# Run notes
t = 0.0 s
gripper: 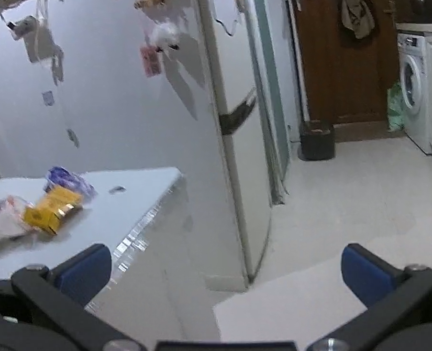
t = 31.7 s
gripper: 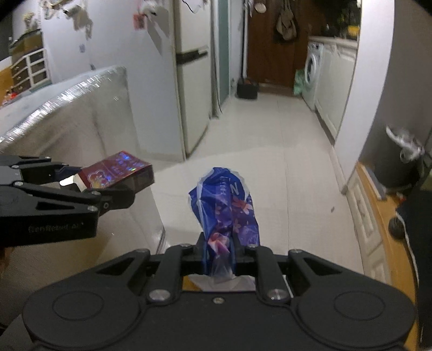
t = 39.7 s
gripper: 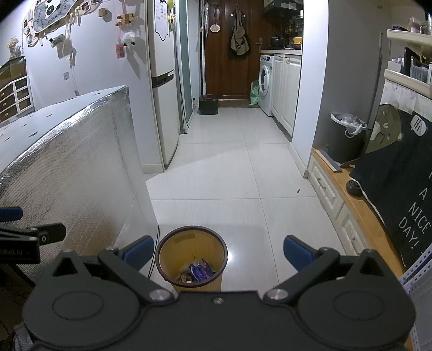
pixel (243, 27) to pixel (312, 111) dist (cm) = 223.9
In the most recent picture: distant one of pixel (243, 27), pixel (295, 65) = pixel (243, 27)
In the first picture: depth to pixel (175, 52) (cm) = 107.7
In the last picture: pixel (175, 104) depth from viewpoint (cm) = 167.6
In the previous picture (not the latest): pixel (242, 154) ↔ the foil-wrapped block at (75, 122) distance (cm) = 116.7
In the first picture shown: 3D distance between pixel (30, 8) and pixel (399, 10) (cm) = 279.4
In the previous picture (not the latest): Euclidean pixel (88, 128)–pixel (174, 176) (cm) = 86.5
